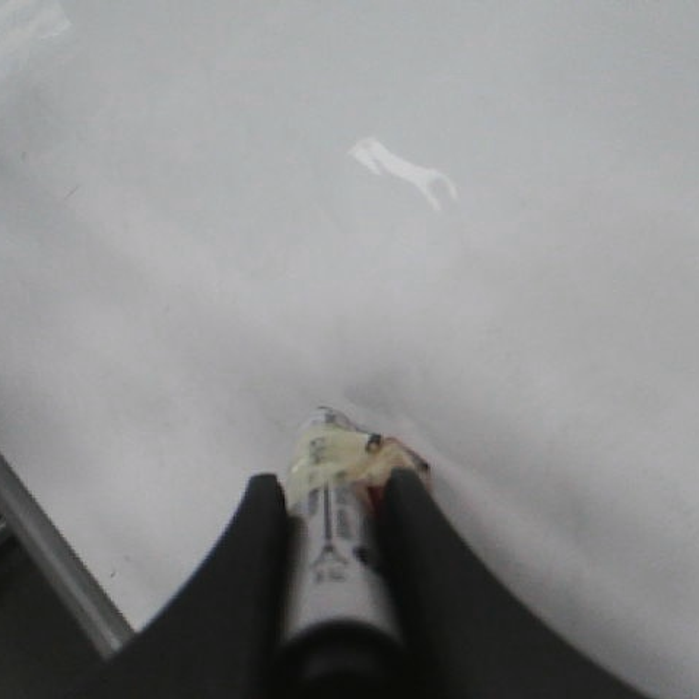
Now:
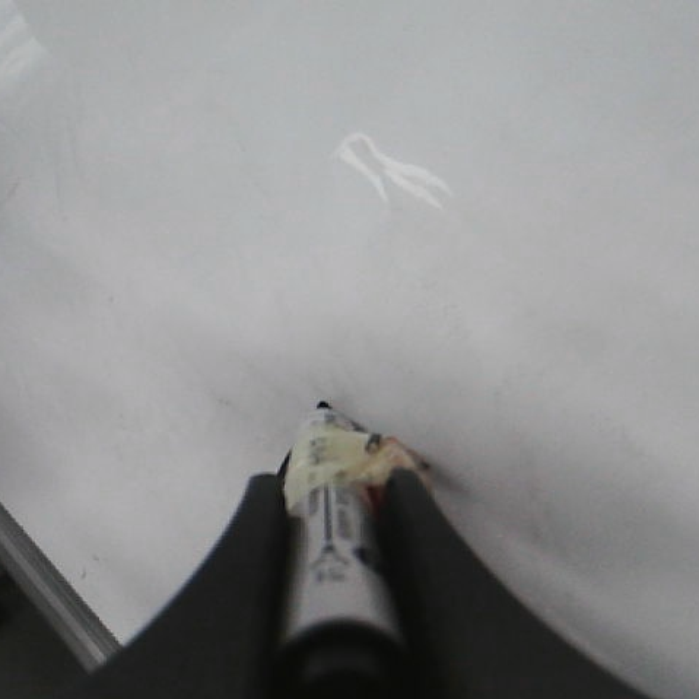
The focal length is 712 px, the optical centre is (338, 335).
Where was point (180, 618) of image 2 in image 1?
on the gripper
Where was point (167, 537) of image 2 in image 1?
[201, 545]
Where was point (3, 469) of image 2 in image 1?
[36, 461]
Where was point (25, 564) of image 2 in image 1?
[52, 556]
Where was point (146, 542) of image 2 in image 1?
[180, 547]
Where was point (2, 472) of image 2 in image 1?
[34, 463]
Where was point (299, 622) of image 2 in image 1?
on the gripper
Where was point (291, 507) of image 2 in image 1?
on the gripper
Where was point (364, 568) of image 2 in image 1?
on the gripper
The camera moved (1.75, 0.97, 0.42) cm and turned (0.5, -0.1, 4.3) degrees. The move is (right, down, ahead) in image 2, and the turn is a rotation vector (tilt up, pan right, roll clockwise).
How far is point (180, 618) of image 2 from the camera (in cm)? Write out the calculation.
Match in image 1: it moves with the camera, so can't triangulate
Depth ≈ 7.4 cm
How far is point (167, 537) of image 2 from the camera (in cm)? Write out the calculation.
Match in image 1: (201, 545)
Lens distortion: small
Corrected for the turn = (201, 545) rotated by (-0.5, 0.1, -4.3) degrees = (218, 561)
Parallax in x = 218 - 167 = 51 px
Pixels from centre = 218 - 338 = -120 px
Depth = (focal length · move right - pixels from centre · move ahead) / parallax = (712 · 1.75 - (-120) · 0.42) / 51 = (1246 - (-50.4)) / 51 = 1296.4 / 51 = 25.4 cm
